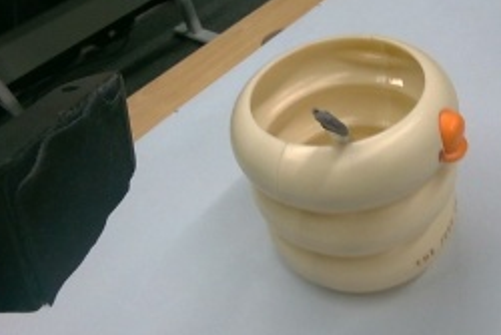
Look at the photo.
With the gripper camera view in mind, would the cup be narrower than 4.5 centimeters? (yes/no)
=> No
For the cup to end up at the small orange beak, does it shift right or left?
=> right
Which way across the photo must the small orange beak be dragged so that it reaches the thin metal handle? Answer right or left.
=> left
